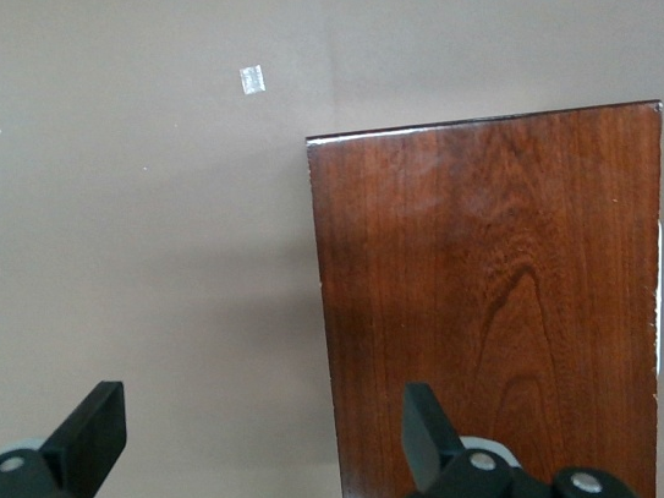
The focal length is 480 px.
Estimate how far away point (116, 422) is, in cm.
14.8
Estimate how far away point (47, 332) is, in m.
0.61
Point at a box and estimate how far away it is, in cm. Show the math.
Location: (483, 293)
Opposite edges: (323, 308), (655, 305)
Span in pixels = sqrt((655 - 323)^2 + (308 - 305)^2) = 332 px
True span: about 25.2 cm
Depth = focal length * true span / span in pixels = 480 * 25.2 / 332 = 36.4 cm
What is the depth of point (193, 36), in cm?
54.3
